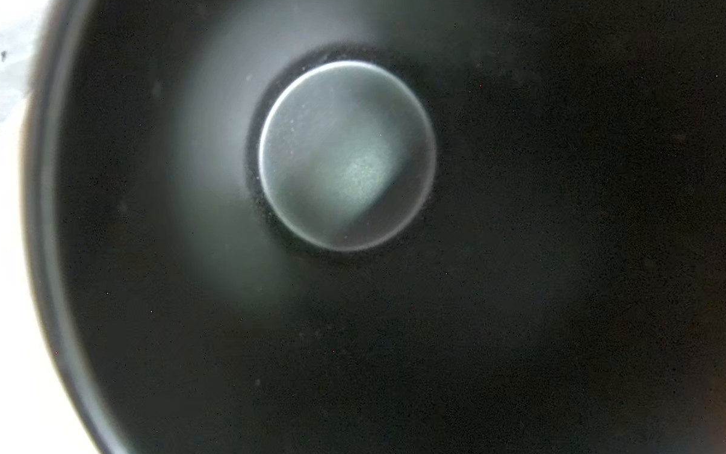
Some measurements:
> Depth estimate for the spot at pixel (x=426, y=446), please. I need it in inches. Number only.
3
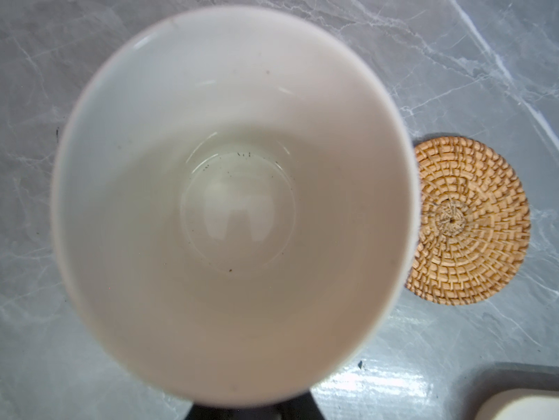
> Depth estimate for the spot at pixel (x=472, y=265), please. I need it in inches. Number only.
7
